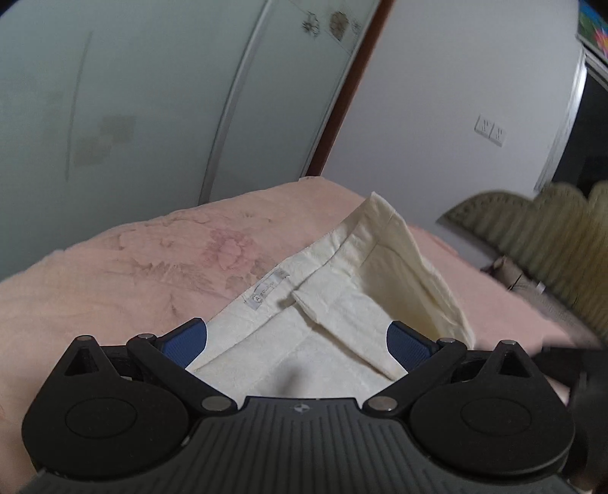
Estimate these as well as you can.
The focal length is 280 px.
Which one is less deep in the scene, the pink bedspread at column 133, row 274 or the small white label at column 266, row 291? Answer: The pink bedspread is closest.
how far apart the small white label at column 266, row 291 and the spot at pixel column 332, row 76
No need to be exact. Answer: It's about 136 cm.
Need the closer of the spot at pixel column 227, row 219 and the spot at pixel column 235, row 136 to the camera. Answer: Going with the spot at pixel column 227, row 219.
